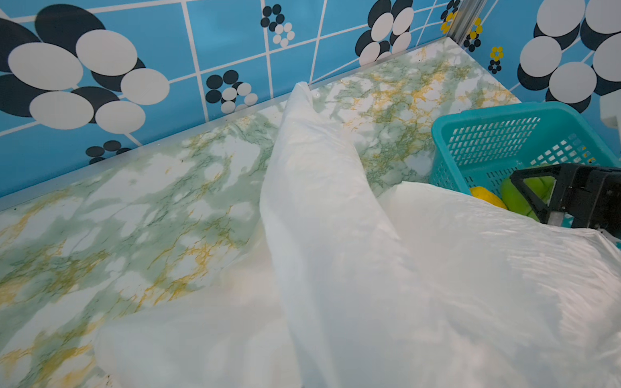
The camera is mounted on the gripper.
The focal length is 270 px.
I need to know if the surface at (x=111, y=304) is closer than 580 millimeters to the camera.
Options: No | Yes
Yes
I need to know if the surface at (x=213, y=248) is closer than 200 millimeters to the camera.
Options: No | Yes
No
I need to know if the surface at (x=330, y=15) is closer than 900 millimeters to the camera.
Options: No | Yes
Yes
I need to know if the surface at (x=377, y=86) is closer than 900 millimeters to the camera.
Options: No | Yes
Yes
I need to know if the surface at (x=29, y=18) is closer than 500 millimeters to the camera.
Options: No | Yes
Yes
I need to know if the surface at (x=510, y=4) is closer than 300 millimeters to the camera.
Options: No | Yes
No
